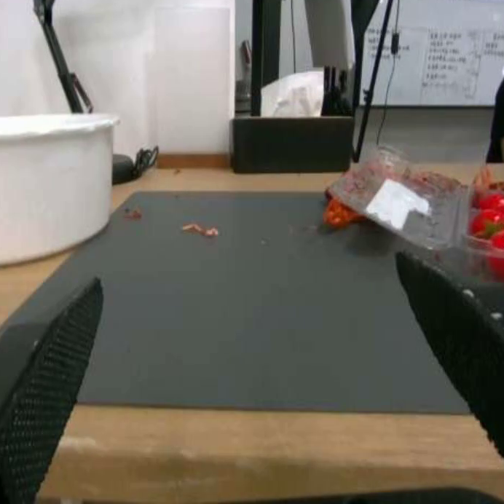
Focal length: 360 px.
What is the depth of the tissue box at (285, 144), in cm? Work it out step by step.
Physical size: about 23.1 cm
Edges: (230, 145), (352, 144)
Apparent size = sqrt((352 - 230)^2 + (145 - 144)^2) = 122 px
Depth = focal length * physical size / apparent size = 360 * 23.1 / 122 = 68.2 cm
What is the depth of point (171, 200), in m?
0.51
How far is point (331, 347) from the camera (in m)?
0.22
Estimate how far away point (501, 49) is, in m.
2.35
